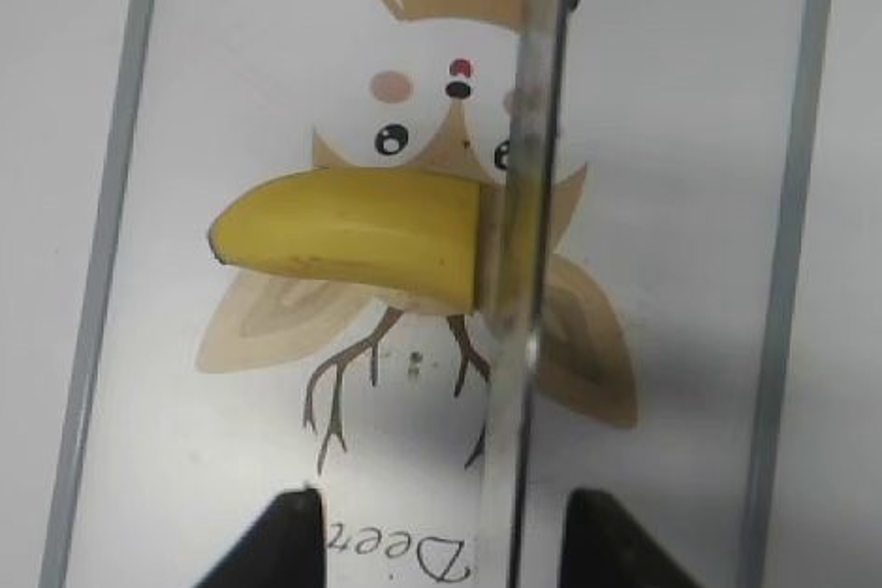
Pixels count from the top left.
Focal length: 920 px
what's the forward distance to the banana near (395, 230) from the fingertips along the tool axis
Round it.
0.15 meters.
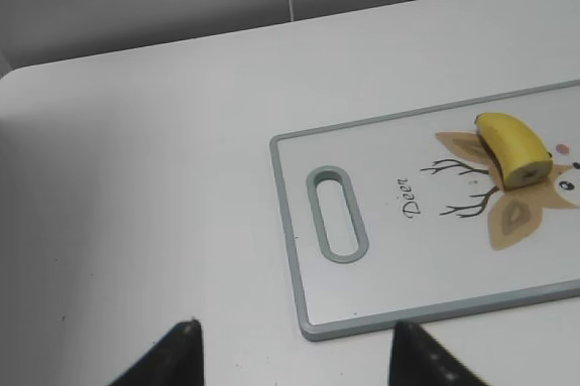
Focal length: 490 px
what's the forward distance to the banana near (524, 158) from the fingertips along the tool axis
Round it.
0.29 meters.
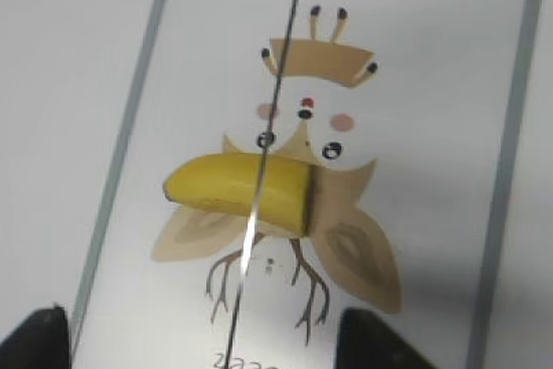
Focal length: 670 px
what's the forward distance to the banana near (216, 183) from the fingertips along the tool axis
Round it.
0.24 meters.
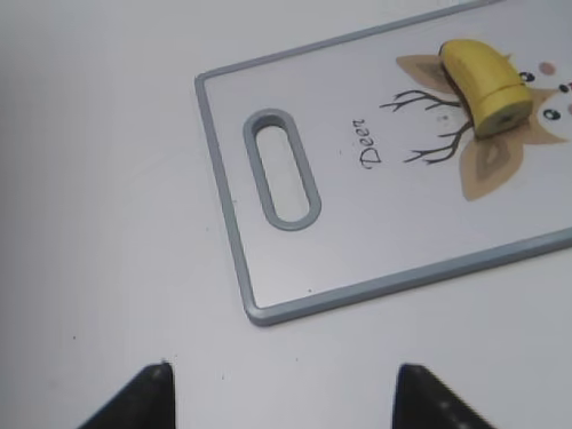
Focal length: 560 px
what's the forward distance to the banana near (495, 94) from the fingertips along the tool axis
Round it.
0.28 meters.
